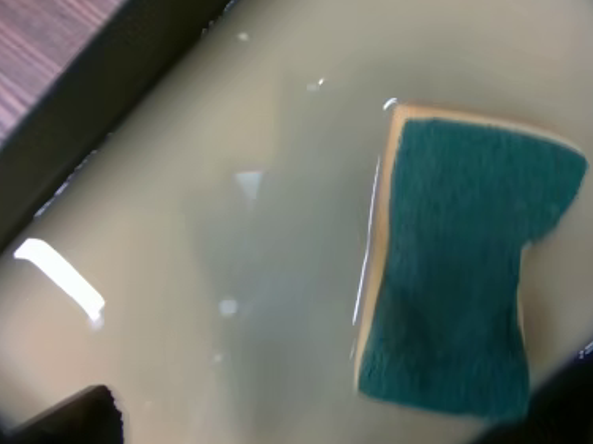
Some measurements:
Guess how far the spot at pixel x=54, y=15 is from the lens. Roughly is fine. Write numbers in words.
Answer: seventeen centimetres
Compute the depth of the spot at pixel x=158, y=158 in camera coordinates. Roughly is fine. Write numbers in words.
Answer: eighteen centimetres
The spot at pixel x=367, y=203 closer than 28 centimetres to the lens? Answer yes or no.
Answer: yes
Guess how far the spot at pixel x=313, y=435 is from the lens. Roughly is fine. Write numbers in words.
Answer: nineteen centimetres
The spot at pixel x=584, y=291 is how far from the spot at pixel x=367, y=203? Roughly is fine. Write numbers in words.
Answer: eight centimetres
Give me the depth of the spot at pixel x=584, y=291. Roughly is fine. Write numbers in words.
Answer: seventeen centimetres
Give me the range from the camera to the spot at pixel x=342, y=199. Roughly is fine. Write numbers in words.
Answer: seventeen centimetres
